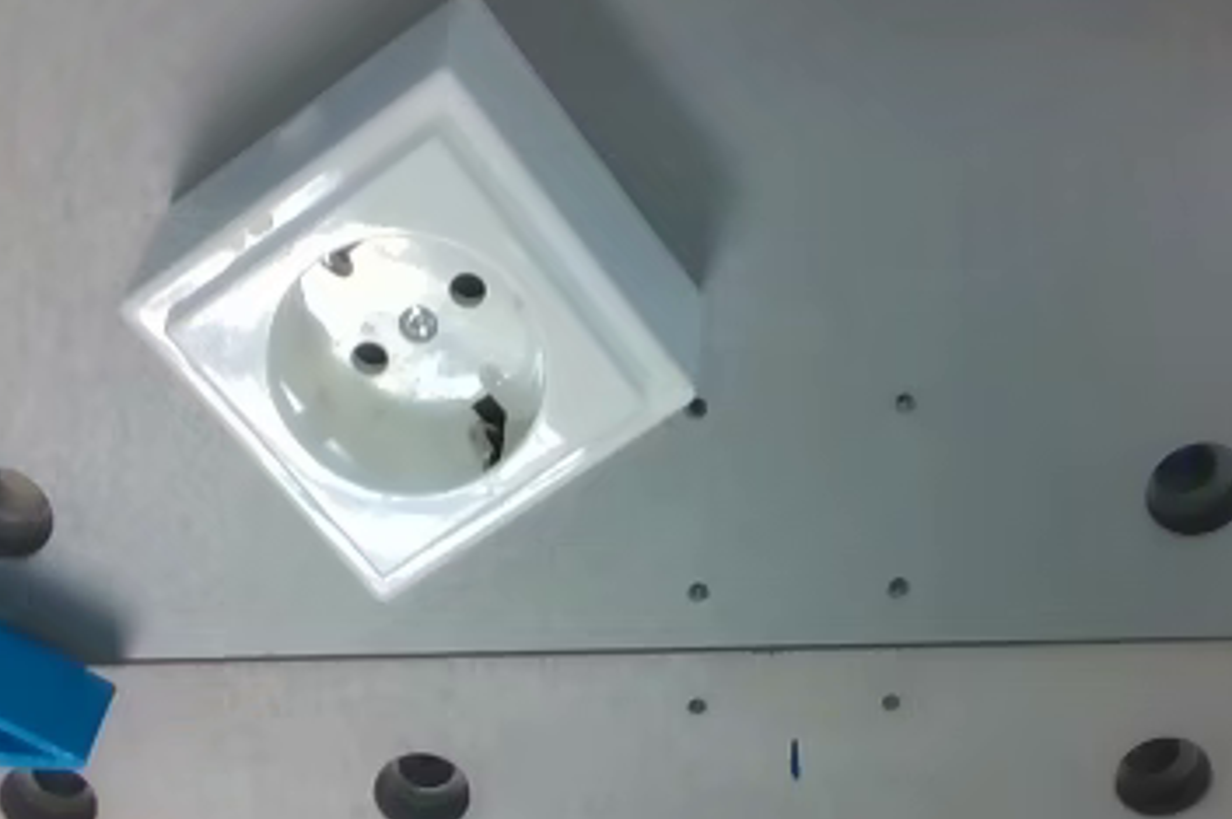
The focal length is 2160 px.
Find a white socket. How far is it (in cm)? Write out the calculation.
Location: (418, 302)
Endpoints: (245, 443), (606, 172)
Size in pixels = √((606 - 245)² + (443 - 172)²) = 451 px
True size ≈ 7.0 cm
Depth = focal length · true size / size in pixels = 2160 · 7.0 / 451 = 33.5 cm
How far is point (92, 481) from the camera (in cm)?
37.1
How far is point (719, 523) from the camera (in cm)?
37.7
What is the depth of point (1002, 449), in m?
0.37
